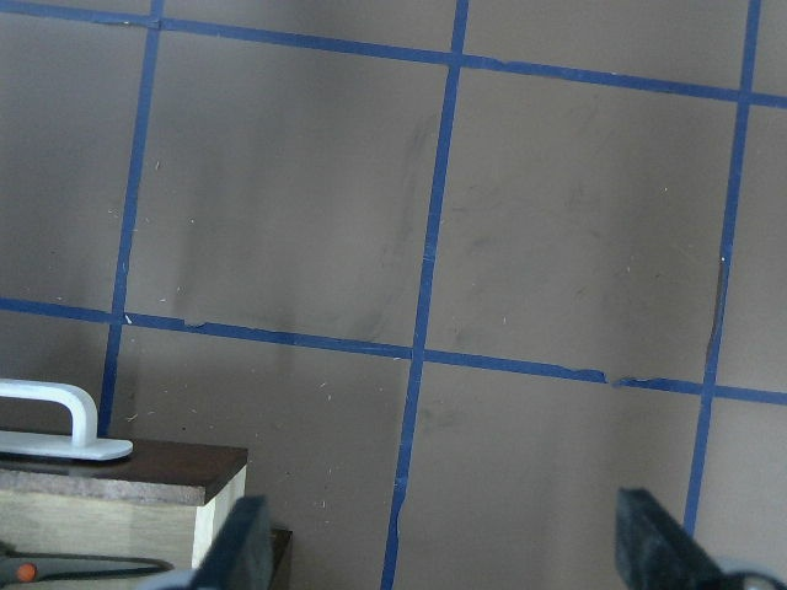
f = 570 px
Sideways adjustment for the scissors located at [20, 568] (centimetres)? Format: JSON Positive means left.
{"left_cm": 23.4}
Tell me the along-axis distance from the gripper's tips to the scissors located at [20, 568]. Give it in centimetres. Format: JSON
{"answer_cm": 15.9}
